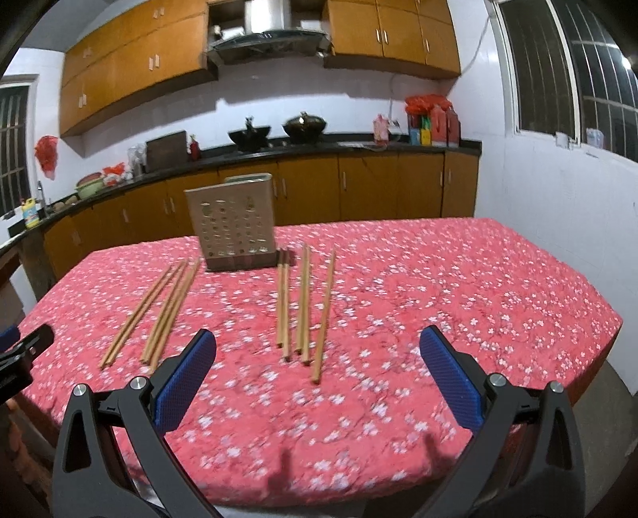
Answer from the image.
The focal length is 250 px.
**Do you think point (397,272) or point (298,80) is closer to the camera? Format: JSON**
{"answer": "point (397,272)"}

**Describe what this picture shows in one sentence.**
Robot grippers reach toward a table with a red floral cloth, where chopsticks lie near a grey perforated holder, in a kitchen with wooden cabinets.

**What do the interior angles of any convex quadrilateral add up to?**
360 degrees

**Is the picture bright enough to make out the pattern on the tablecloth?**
Yes, the scene is well lit and the floral pattern shows clearly.

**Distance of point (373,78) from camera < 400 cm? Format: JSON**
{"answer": true}

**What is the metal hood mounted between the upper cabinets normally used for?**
Drawing away cooking smoke and steam

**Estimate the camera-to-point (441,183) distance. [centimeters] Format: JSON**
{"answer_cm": 160}

